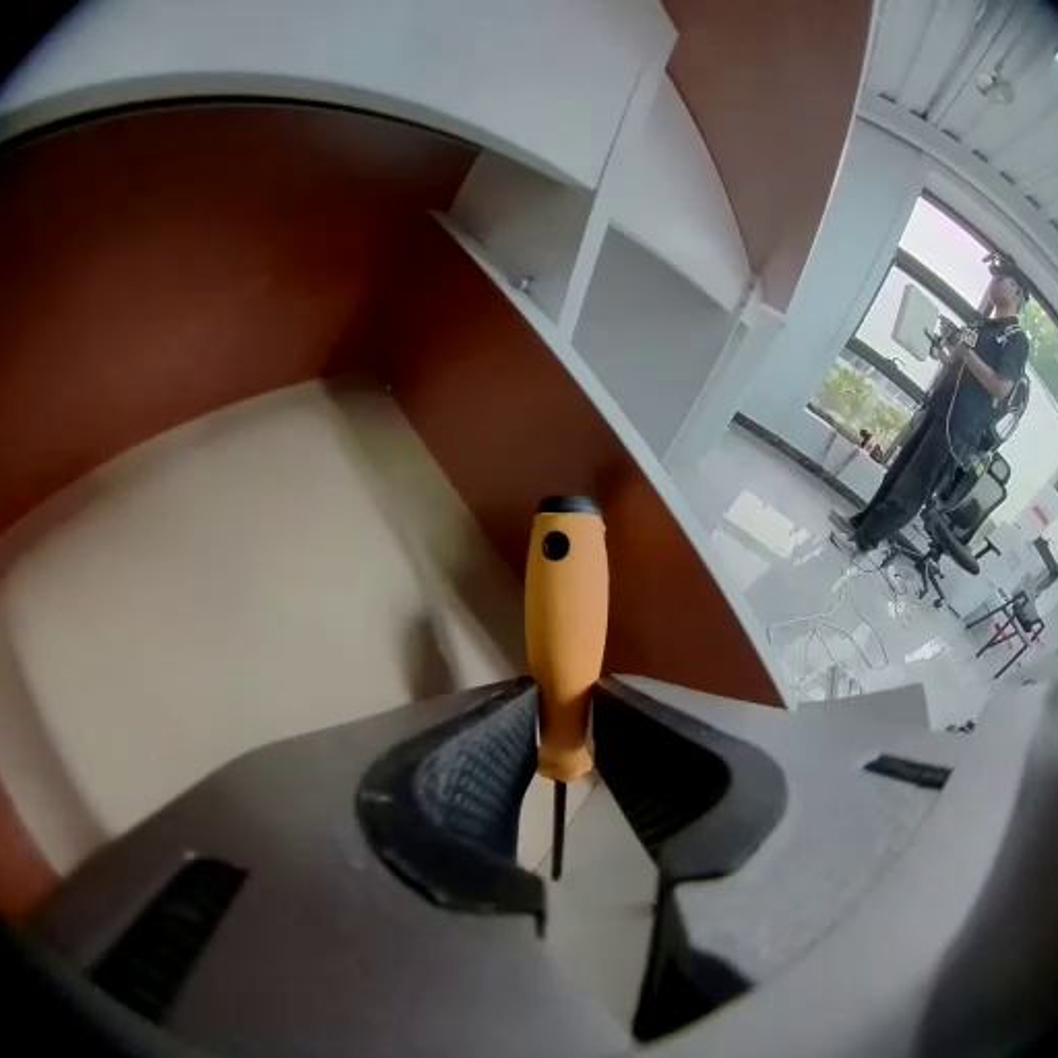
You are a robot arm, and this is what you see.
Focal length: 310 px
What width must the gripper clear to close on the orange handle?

0.026 meters.

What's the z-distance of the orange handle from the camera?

0.103 meters.

